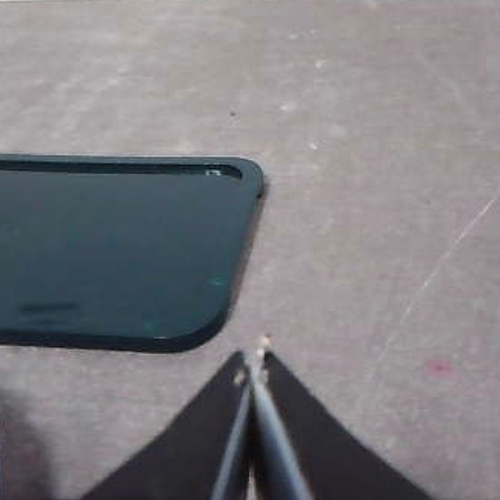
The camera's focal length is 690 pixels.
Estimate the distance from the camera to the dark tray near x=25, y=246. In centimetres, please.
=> Maybe 36.7 centimeters.
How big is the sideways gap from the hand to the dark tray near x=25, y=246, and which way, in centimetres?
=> About 12.0 centimeters left.
